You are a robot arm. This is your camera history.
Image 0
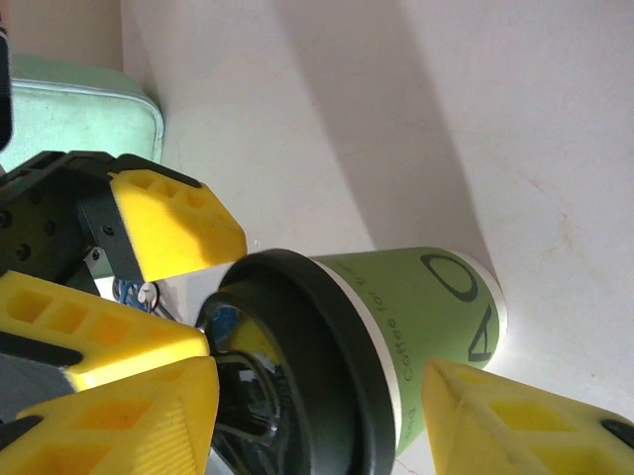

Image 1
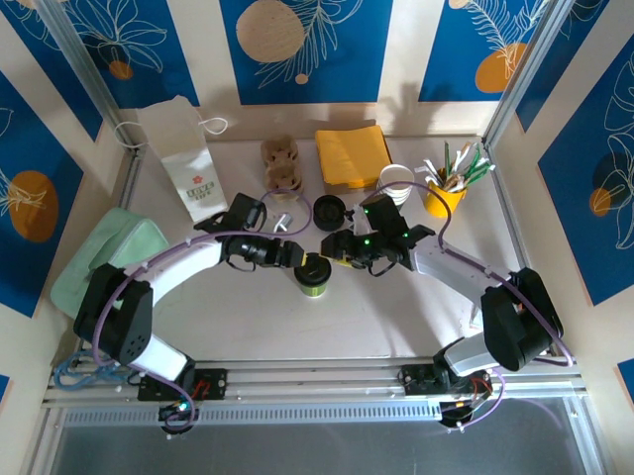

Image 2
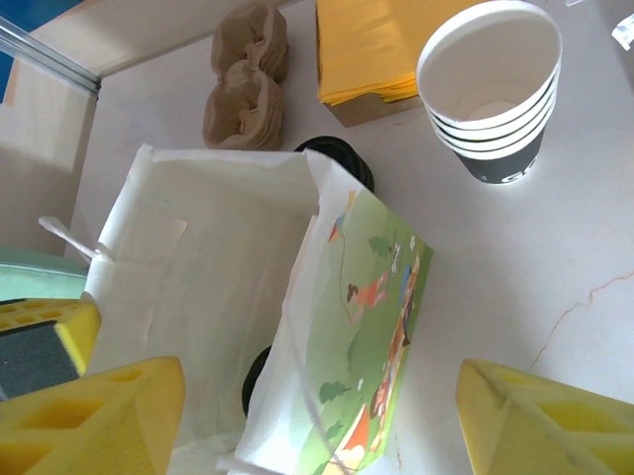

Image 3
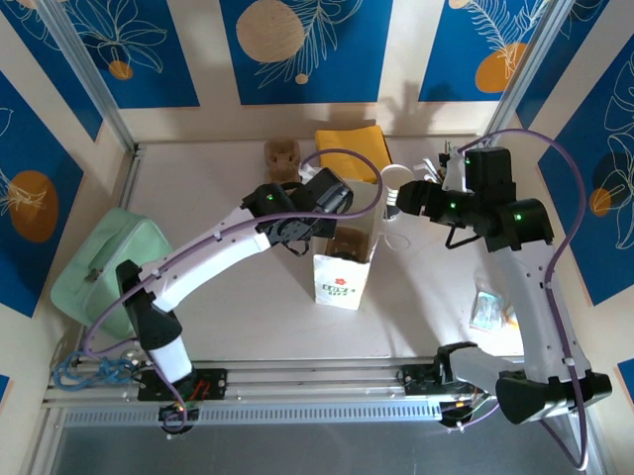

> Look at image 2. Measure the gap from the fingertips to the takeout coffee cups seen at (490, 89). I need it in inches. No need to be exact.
12 in
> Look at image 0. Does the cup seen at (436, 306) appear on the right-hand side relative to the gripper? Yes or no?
Yes
